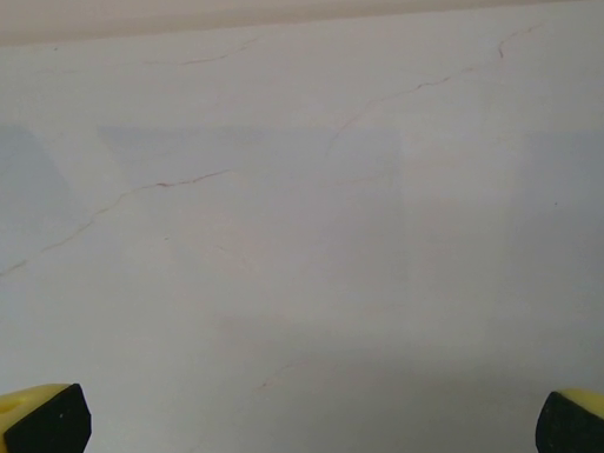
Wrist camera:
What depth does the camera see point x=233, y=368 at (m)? About 0.197 meters
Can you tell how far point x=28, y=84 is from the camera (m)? About 0.461 meters
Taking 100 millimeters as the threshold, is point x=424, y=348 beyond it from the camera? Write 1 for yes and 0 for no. 1
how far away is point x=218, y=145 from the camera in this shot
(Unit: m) About 0.318 meters
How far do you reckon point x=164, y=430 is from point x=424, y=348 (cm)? About 11.0 centimeters
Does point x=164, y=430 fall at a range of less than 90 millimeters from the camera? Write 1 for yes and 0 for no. 0
